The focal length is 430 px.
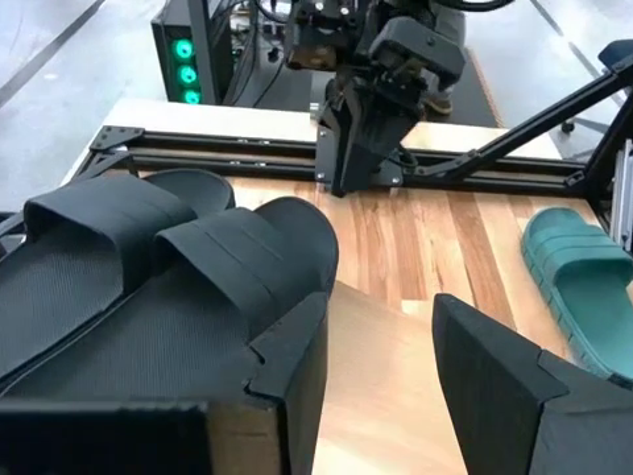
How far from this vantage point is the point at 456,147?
708 millimetres

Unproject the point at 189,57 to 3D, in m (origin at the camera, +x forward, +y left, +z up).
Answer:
(1.968, 0.568, 0.809)

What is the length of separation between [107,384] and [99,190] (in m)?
0.129

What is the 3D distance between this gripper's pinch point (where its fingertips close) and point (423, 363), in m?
0.194

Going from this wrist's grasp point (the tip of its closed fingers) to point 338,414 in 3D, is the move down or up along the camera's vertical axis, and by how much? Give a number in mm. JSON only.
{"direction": "down", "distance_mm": 88}

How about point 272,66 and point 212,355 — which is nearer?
point 212,355

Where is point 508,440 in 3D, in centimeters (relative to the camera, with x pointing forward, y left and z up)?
(6.5, -3.1, -3.2)

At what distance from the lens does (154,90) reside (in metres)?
2.445

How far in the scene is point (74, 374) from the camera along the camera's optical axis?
24.1 cm

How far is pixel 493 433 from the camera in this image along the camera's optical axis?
7.0 cm

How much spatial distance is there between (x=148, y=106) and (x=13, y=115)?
1.946 m

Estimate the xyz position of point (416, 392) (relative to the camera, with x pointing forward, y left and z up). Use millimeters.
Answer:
(269, -64, -100)

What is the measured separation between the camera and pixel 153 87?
245.5cm

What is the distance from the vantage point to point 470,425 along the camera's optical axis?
0.080 meters

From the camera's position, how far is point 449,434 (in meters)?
0.251

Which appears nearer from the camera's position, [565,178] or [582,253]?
[582,253]

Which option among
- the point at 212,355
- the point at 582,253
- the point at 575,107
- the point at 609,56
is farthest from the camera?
the point at 609,56

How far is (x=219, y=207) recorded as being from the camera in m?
0.334

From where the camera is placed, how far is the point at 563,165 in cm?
65.3

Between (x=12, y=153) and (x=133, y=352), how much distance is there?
2.209 metres

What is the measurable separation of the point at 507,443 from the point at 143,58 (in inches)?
120.36

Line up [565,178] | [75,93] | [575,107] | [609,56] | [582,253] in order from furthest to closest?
[75,93] → [609,56] → [565,178] → [575,107] → [582,253]

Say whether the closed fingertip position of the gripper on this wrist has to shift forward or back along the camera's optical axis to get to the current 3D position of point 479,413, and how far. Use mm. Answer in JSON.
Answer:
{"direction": "back", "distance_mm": 32}

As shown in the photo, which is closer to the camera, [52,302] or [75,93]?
[52,302]

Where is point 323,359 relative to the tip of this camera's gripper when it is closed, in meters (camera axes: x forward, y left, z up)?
(-0.012, 0.017, -0.007)

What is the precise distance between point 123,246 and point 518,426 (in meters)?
0.253

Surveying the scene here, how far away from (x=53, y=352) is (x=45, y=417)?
0.252 m
